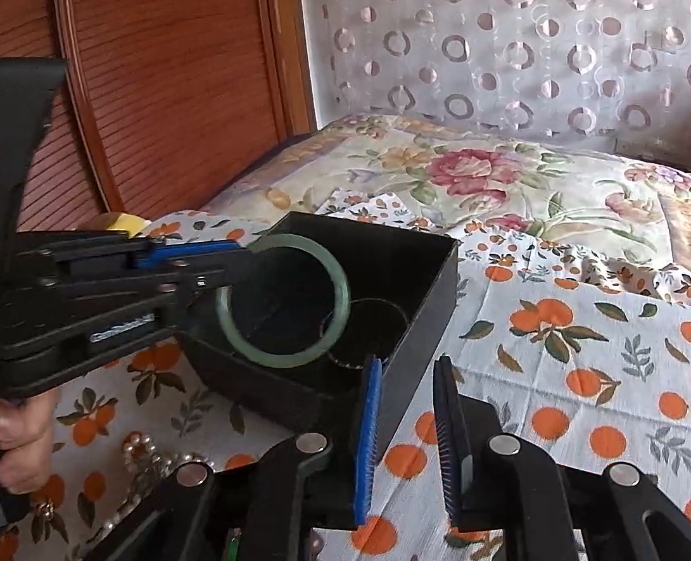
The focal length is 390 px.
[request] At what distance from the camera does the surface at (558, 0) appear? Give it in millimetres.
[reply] 1252 millimetres.
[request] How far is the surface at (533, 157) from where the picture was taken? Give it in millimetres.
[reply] 1042 millimetres.
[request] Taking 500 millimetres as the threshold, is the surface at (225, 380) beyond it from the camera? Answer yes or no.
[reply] No.
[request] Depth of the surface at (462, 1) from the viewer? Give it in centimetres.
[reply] 149.2 centimetres.
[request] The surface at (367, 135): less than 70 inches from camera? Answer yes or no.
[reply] Yes.
